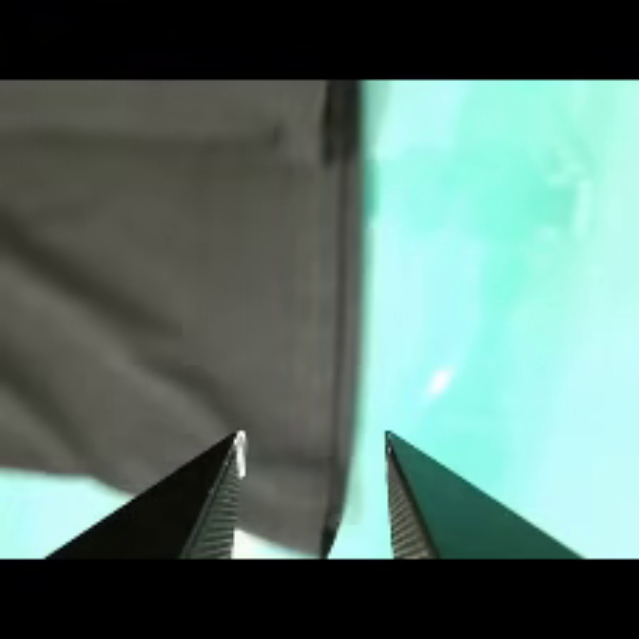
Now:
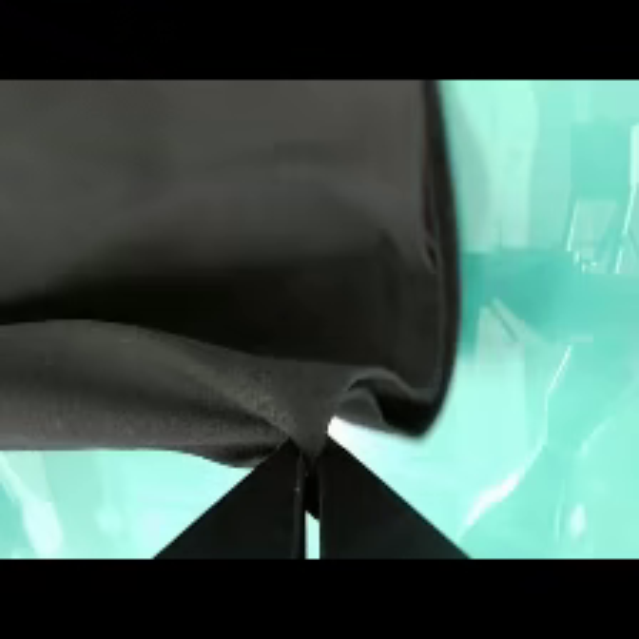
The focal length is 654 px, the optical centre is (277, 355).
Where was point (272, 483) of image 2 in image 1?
on the gripper
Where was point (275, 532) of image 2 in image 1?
on the gripper
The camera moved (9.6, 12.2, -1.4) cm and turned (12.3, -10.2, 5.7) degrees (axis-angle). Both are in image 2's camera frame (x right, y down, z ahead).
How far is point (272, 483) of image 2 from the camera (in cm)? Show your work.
Same point in image 1: it moves with the camera, so can't triangulate
Estimated depth ~ 13.3 cm
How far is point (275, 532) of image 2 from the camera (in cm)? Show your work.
Same point in image 1: it moves with the camera, so can't triangulate
Estimated depth ~ 11.4 cm
